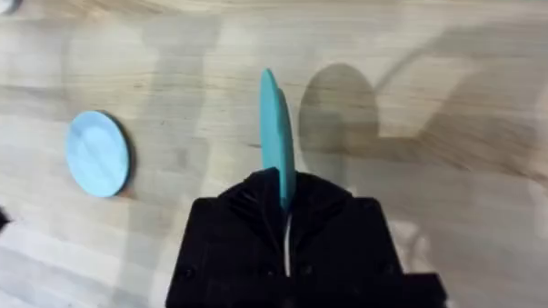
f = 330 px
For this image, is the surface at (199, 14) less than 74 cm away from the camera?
Yes

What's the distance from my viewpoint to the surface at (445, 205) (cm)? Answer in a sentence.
The surface at (445, 205) sits about 28.3 cm away.

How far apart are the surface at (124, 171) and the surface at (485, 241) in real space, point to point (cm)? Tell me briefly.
Estimated: 39.9 cm.

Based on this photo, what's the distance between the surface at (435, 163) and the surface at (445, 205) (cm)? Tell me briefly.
Estimated: 3.8 cm.

